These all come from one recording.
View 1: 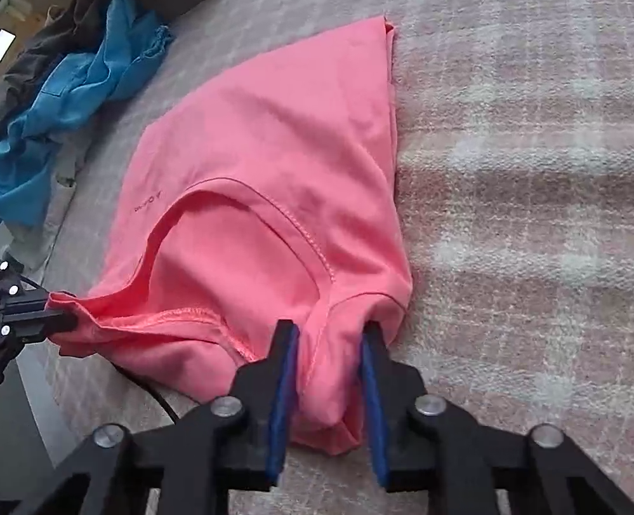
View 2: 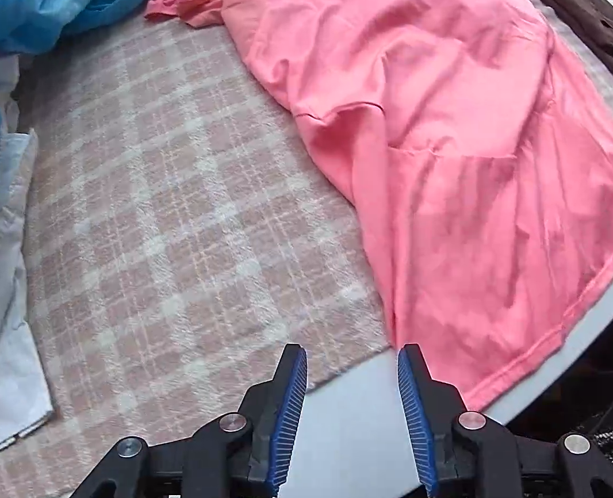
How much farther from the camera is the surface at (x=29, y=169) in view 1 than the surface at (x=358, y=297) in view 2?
281 mm
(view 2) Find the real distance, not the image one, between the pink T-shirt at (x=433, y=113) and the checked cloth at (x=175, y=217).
189 mm
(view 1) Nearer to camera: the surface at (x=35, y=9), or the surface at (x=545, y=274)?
the surface at (x=545, y=274)
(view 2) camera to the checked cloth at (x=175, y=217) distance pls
199 mm
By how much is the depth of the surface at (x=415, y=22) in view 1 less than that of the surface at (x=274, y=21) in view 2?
69 mm
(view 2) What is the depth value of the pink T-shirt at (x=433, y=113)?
231 mm
